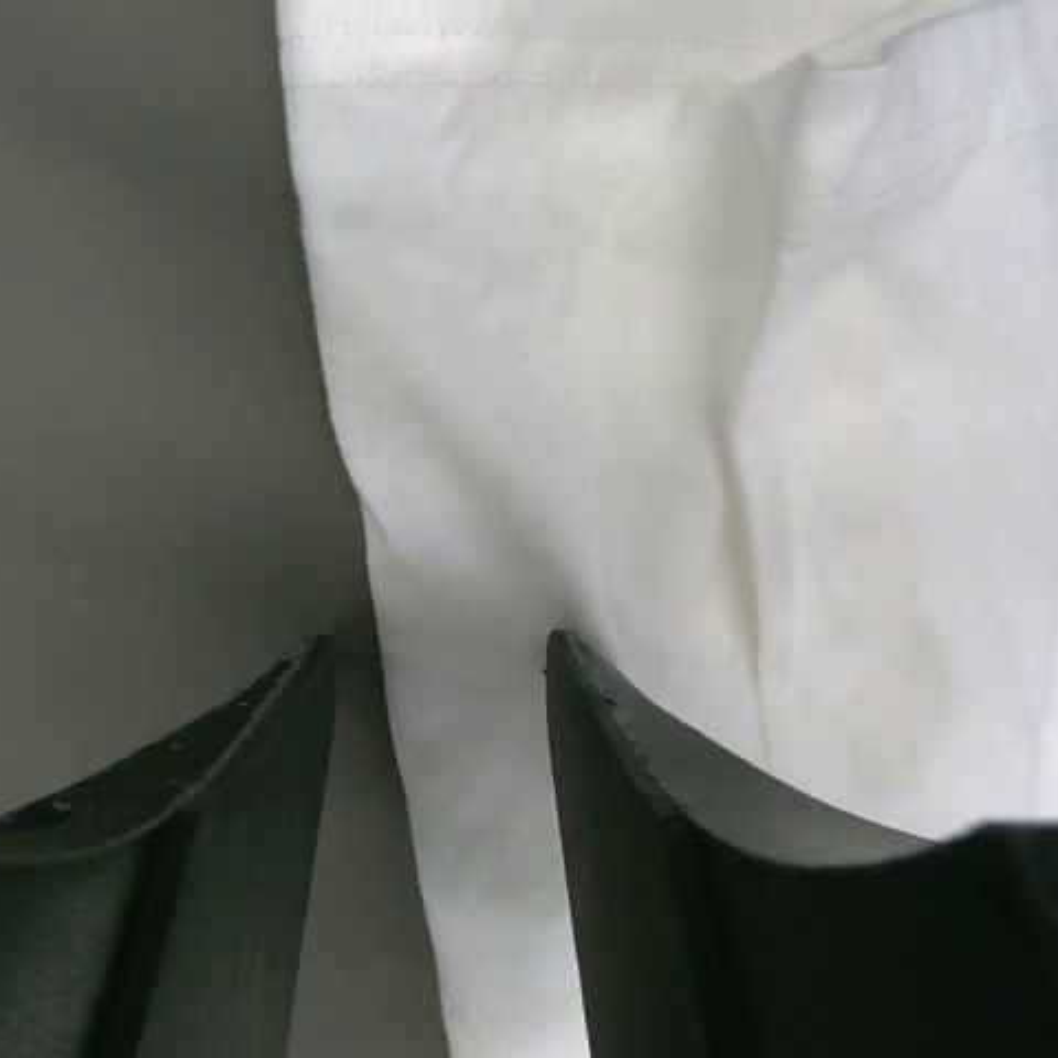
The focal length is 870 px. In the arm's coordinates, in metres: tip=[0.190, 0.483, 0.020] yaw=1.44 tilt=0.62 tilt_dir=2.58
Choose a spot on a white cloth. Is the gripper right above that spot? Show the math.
White cloth: pixel (746, 351)
Where the gripper would land: (428, 641)
Error right in the image ~ 0.056 m
Error up in the image ~ 0.051 m
Image right, in the arm's axes = (cos(yaw), sin(yaw)) = (cos(1.44), sin(1.44)) = (0.130, 0.991)
Image up, in the arm's axes = (-sin(yaw), cos(yaw)) = (-0.991, 0.130)
Move = error right * image right + error up * image up = 0.056 * (0.130, 0.991) + 0.051 * (-0.991, 0.130) = (-0.043, 0.062) m
New position = tip + move = (0.190, 0.483) + (-0.043, 0.062) = (0.147, 0.545) m
Distance to move = sqrt((-0.043)**2 + 0.062**2) = 0.075 m
Lined up (within 0.02 m)? 0.075 >= 0.02, so no
